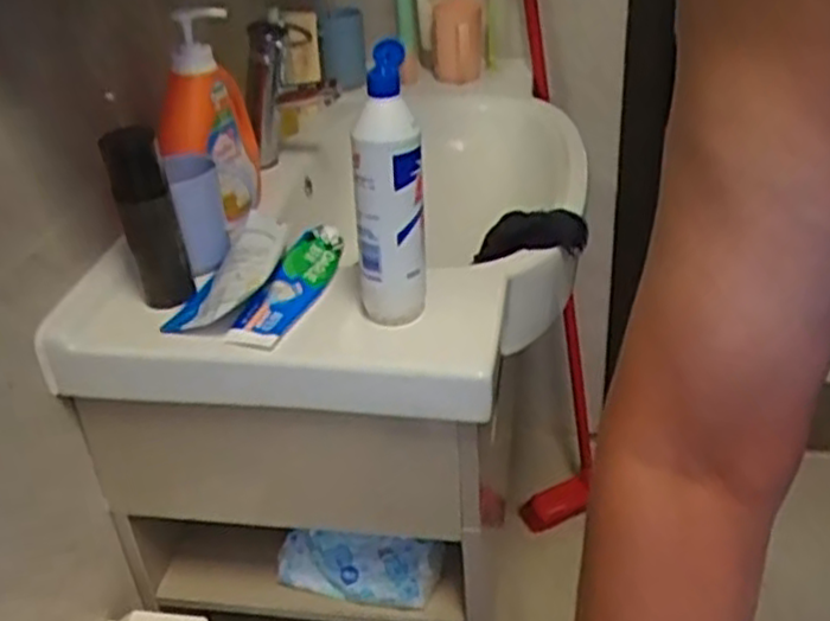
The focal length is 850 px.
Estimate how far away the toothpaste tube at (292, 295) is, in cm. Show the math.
Edge pixels: (336, 228), (248, 346)
Actual span ≈ 14.2 cm
Span in the image = √((336 − 248)² + (346 − 228)²) = 147 px
Distance = focal length × actual span / span in the image = 850 × 14.2 / 147 = 82.1 cm
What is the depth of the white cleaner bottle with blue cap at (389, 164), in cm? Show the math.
Edge pixels: (383, 38), (394, 325)
Actual span ≈ 25.1 cm
Span in the image = √((394 − 383)² + (325 − 38)²) = 287 px
Distance = focal length × actual span / span in the image = 850 × 25.1 / 287 = 74.3 cm
